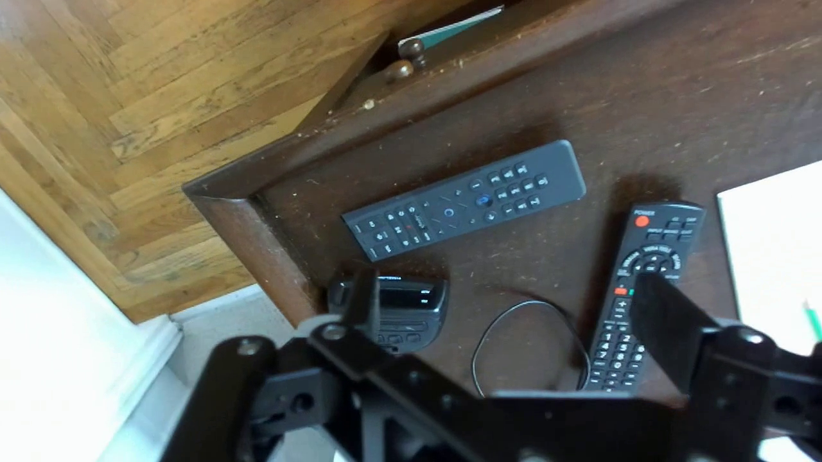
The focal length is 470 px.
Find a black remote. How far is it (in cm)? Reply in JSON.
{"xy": [529, 181], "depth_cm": 31.7}
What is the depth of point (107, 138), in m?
1.139
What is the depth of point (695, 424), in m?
0.077
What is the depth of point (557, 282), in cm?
39.5
